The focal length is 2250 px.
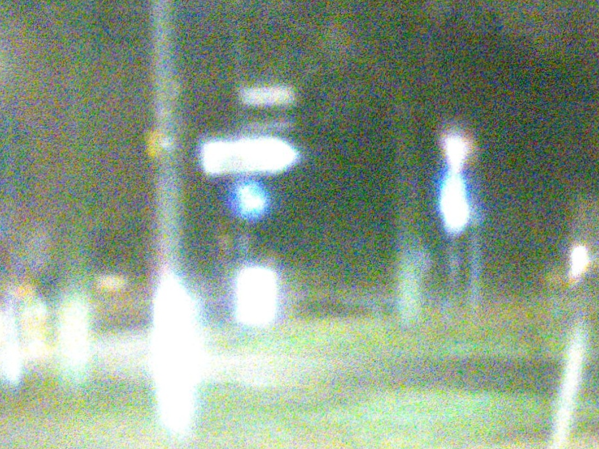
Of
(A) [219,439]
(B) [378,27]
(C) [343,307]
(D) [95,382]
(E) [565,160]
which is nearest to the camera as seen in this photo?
(A) [219,439]

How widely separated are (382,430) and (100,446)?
232 centimetres

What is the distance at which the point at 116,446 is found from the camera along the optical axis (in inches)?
659

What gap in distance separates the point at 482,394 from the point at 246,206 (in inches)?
645

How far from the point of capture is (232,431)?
59.4 ft

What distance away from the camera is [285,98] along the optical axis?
36.3m

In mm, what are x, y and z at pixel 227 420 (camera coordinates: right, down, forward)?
(-624, 1695, 19597)

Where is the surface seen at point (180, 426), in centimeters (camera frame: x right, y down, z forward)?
(-98, 165, 1849)

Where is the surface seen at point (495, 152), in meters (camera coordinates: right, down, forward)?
(4.07, -1.47, 46.86)

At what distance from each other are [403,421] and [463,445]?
273 centimetres

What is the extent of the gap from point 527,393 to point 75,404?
15.8ft

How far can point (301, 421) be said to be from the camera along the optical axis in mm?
19339

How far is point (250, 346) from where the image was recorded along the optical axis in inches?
1314

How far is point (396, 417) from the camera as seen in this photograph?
19.0 metres

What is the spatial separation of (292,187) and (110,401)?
1466cm

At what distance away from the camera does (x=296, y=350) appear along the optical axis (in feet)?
102

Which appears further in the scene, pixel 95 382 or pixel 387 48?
pixel 387 48

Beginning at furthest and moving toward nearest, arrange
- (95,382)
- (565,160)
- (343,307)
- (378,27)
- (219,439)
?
(565,160)
(343,307)
(378,27)
(95,382)
(219,439)

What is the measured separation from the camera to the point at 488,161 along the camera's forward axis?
153ft

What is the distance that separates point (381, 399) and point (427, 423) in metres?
2.76

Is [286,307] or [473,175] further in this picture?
[473,175]

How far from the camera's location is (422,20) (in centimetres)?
3410

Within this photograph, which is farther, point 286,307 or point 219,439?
point 286,307
